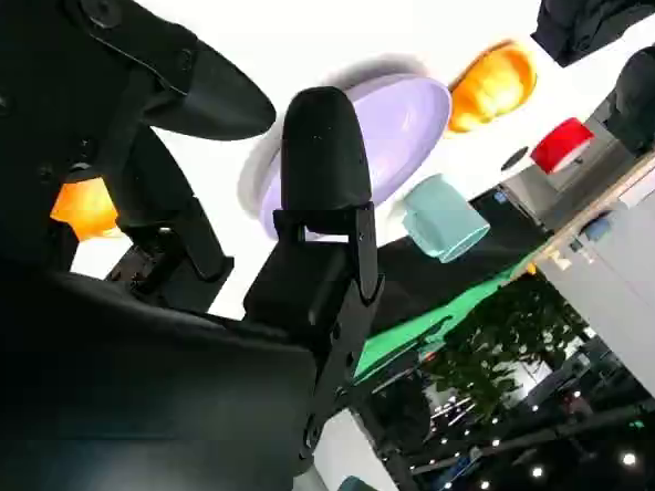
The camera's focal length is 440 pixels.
Q: Depth order question: does the surface at [491, 453] come after the plate located at [404, 128] going away from the camera? Reply YES or NO.
A: YES
Q: Give the 3D distance separating the surface at [491, 453] and the plate located at [404, 128]. In feet, please.
A: 16.0
Q: depth of the surface at [542, 237]
In feet, please.
A: 4.2
Q: How far from the surface at [619, 227] is the surface at [435, 457] in feet?
A: 11.3
